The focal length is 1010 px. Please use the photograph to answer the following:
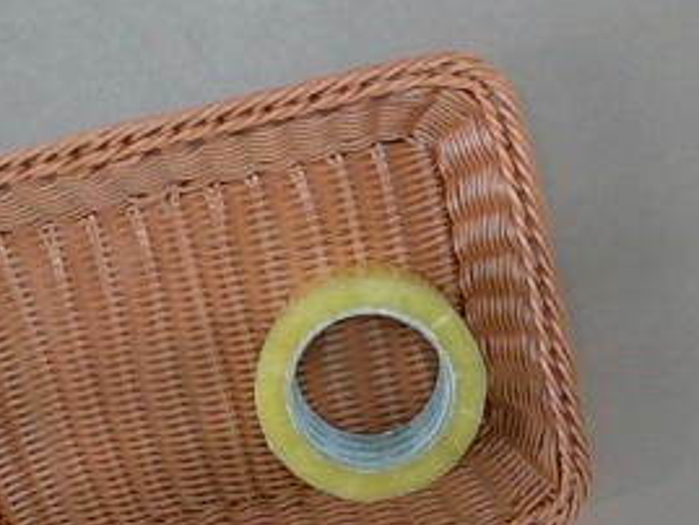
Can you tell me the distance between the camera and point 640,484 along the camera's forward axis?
56.6 centimetres

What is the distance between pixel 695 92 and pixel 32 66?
343 millimetres

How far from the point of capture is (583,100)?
53.7cm

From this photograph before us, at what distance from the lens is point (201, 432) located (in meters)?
0.541

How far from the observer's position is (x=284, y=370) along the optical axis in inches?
19.39

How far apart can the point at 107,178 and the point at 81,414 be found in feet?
0.449

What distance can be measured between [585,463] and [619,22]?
0.227 metres

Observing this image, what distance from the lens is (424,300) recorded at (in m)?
0.486

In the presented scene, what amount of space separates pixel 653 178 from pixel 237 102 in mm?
230

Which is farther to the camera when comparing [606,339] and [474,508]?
[606,339]

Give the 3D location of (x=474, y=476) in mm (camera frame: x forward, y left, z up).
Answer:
(541, -67, -116)

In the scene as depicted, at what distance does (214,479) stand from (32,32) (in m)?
0.254

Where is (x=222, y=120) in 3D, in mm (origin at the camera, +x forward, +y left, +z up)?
(460, 58, 64)

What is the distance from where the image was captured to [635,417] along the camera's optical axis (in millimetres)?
562

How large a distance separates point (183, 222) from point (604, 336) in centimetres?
23.5

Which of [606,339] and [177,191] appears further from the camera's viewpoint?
[606,339]

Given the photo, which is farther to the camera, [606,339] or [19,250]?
[606,339]

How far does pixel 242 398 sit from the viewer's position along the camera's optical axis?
54.1cm

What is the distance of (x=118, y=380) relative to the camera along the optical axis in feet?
1.746

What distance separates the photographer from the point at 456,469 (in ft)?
1.801

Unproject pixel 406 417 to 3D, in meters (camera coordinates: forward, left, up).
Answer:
(0.549, -0.031, -0.085)
